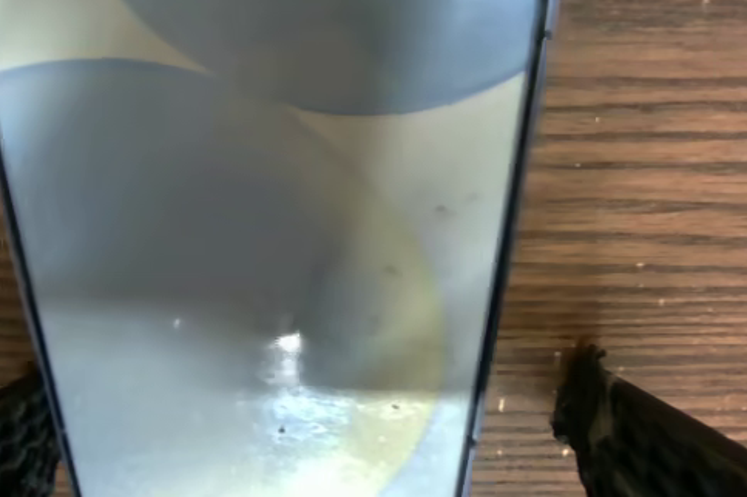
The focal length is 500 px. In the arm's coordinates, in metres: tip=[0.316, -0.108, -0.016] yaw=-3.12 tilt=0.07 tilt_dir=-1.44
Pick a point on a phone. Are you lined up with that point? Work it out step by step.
Phone: at (260, 96)
Where the gripper would land: (295, 397)
Offset right in the image ≈ -0.006 m
Offset up in the image ≈ 0.056 m
Image right, in the arm's axes = (cos(yaw), sin(yaw)) = (cos(-3.12), sin(-3.12)) = (-1.000, -0.022)
Image up, in the arm's axes = (-sin(yaw), cos(yaw)) = (0.022, -1.000)
Move = offset right · image right + offset up · image up = -0.006 · (-1.000, -0.022) + 0.056 · (0.022, -1.000) = (0.007, -0.056) m
New position = tip + move = (0.316, -0.108) + (0.007, -0.056) = (0.323, -0.164) m
Length of the move = √(0.007² + (-0.056)²) = 0.056 m
Lined up (within 0.02 m)? 0.056 ≥ 0.02, so no
